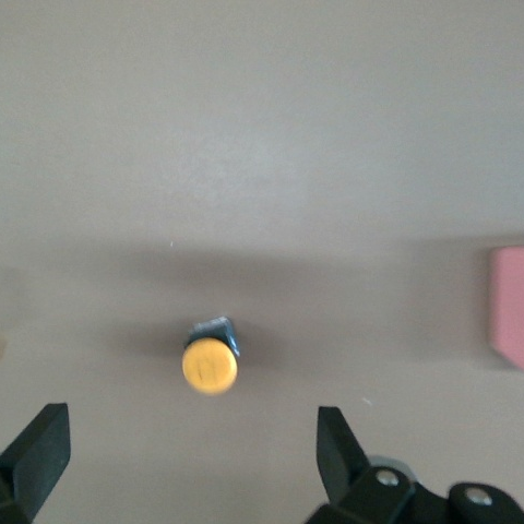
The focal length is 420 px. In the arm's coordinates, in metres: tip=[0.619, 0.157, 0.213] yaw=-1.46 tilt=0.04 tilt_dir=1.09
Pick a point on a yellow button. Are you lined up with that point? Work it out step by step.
Yellow button: pixel (209, 365)
Going straight down, the gripper lands at: (220, 308)
Offset right in the picture ~ -0.005 m
Offset up in the picture ~ -0.027 m
Picture right, in the arm's axes = (cos(yaw), sin(yaw)) = (cos(-1.46), sin(-1.46)) = (0.111, -0.994)
Picture up, in the arm's axes = (-sin(yaw), cos(yaw)) = (0.994, 0.111)
Move = offset right * picture right + offset up * picture up = -0.005 * (0.111, -0.994) + (-0.027) * (0.994, 0.111) = (-0.027, 0.002) m
New position = tip + move = (0.619, 0.157) + (-0.027, 0.002) = (0.592, 0.159) m
Distance to move = sqrt((-0.027)**2 + 0.002**2) = 0.027 m
Lined up (within 0.02 m)? 0.027 >= 0.02, so no
